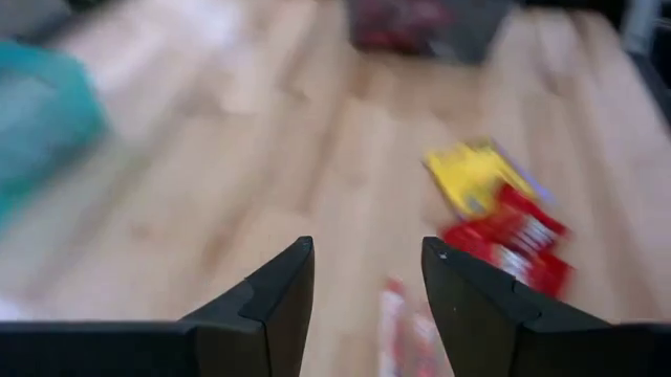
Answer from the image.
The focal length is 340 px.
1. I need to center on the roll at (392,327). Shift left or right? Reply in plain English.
For alignment with the roll at (392,327), the direction of travel is right.
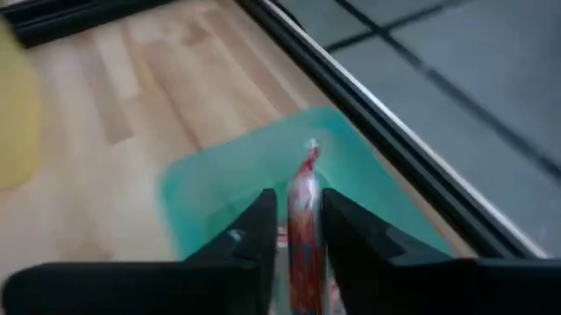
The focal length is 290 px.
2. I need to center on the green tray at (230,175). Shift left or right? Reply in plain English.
For alignment with the green tray at (230,175), the direction of travel is left.
